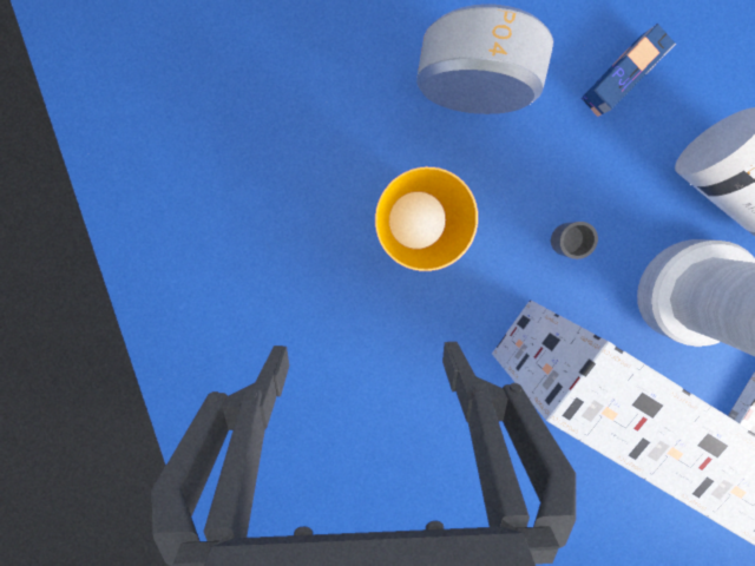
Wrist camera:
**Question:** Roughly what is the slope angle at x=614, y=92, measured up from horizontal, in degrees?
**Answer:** 0 deg

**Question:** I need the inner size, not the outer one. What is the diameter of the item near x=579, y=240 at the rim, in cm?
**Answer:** 2.5 cm

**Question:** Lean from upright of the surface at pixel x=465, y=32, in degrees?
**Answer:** 62 deg

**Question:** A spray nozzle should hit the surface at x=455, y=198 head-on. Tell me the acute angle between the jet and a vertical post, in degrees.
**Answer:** 82 deg

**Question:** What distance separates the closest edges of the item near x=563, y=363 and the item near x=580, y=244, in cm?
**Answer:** 4.5 cm

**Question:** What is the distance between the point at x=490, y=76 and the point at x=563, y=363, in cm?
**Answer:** 18.6 cm

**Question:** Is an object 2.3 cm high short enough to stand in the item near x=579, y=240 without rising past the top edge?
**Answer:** no

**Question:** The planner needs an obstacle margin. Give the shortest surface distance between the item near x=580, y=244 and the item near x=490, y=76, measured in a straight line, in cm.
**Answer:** 9.9 cm

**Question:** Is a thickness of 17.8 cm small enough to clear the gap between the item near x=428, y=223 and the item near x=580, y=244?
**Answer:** no

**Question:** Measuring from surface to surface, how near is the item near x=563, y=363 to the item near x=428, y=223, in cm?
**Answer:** 9.0 cm

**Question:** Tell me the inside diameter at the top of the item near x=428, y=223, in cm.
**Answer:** 6.5 cm

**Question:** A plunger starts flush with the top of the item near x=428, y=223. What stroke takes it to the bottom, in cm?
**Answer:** 6.5 cm

